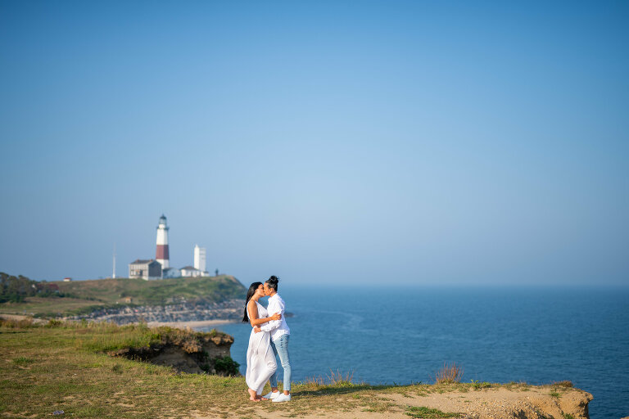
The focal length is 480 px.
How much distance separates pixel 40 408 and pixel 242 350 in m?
45.1

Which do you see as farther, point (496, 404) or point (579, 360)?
point (579, 360)

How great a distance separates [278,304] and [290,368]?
1507 mm

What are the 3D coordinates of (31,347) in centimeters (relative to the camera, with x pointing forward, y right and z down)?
(1612, -958, 467)

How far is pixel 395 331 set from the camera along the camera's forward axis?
2879 inches

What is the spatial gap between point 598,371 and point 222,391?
39076 millimetres

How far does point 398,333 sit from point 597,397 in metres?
40.2

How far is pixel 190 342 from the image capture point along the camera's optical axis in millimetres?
19250

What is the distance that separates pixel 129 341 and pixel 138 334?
1.30 m

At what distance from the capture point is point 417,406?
10.4 meters

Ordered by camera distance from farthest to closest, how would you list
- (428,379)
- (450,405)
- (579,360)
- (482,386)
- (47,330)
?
(579,360)
(428,379)
(47,330)
(482,386)
(450,405)

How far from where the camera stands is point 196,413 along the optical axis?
30.1 feet

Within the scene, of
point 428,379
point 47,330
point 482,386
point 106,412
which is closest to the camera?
point 106,412

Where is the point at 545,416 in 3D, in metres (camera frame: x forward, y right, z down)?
(11.39, 5.51, 4.94)

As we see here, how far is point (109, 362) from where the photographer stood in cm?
1446

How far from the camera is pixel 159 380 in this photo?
1239cm

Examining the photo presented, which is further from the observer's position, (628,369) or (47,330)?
(628,369)

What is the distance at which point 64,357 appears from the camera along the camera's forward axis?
14.7 m

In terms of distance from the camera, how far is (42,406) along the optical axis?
9.19m

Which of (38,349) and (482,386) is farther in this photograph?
(38,349)

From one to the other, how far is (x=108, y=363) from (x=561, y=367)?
1578 inches

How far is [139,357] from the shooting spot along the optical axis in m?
17.1

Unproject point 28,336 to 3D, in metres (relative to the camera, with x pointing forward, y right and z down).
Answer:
(18.45, -11.09, 4.93)
